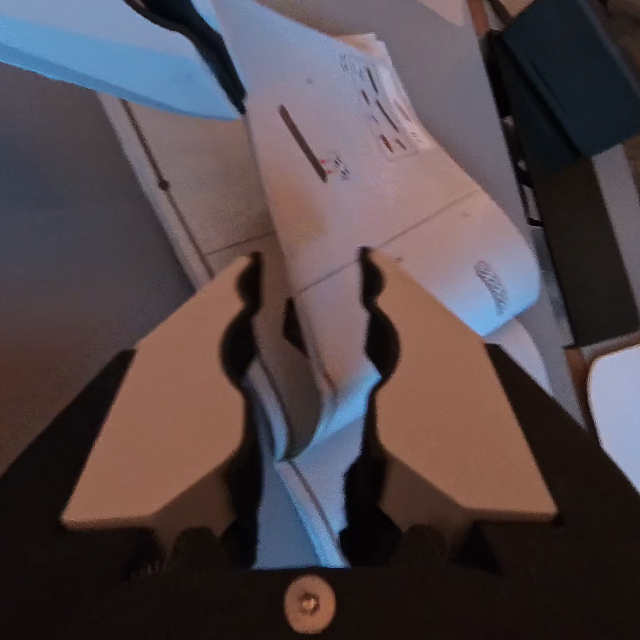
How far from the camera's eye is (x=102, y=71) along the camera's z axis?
0.090m

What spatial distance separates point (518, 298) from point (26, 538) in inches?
9.76

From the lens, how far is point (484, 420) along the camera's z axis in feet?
0.258

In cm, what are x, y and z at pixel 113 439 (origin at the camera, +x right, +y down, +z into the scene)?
(-3.4, 2.0, 7.5)

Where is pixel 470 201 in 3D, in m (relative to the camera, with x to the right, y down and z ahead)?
(0.088, -0.070, 0.256)

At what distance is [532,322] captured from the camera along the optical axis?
0.294 metres

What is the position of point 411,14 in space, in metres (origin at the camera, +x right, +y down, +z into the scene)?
(0.063, -0.211, 0.293)

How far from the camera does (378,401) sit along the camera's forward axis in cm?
8.2

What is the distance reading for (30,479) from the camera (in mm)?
69

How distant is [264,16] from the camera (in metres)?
0.218

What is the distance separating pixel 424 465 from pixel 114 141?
0.177m

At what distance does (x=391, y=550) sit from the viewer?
193 millimetres

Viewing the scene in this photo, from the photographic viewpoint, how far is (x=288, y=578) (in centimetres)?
5.4

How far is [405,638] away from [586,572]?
0.027 m

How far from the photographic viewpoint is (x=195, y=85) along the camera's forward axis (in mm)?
104
